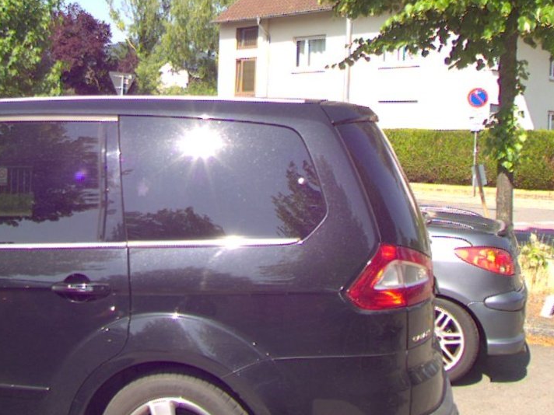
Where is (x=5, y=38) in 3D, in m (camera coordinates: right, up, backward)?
(-5.53, 3.31, -14.92)

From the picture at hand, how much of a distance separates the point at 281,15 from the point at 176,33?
17864mm

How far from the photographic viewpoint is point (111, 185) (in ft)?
9.92

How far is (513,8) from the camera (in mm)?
8092

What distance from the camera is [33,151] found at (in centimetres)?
308

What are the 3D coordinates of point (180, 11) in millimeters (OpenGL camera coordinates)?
(-6437, 12637, -50867)

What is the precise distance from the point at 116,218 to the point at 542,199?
2126cm

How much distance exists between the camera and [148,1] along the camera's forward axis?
2037 inches

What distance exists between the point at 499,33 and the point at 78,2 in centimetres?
4387

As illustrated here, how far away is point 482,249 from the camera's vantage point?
5351 mm

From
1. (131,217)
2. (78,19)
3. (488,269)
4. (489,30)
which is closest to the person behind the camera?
(131,217)

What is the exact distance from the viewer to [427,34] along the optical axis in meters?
8.15

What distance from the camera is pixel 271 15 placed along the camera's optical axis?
1362 inches

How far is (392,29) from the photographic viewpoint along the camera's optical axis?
8801 millimetres

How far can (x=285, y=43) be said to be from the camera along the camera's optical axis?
34.6 meters

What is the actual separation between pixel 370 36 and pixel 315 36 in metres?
25.6

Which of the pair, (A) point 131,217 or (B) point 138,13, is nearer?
(A) point 131,217

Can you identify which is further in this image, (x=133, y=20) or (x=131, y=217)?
(x=133, y=20)

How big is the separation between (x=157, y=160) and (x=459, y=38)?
609 centimetres

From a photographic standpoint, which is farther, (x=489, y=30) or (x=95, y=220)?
(x=489, y=30)

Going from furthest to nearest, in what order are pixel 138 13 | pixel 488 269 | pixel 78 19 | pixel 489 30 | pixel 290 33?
pixel 138 13 → pixel 78 19 → pixel 290 33 → pixel 489 30 → pixel 488 269

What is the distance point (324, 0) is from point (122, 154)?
239 inches

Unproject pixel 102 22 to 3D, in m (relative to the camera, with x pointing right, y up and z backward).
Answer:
(-10.89, 11.12, -46.71)
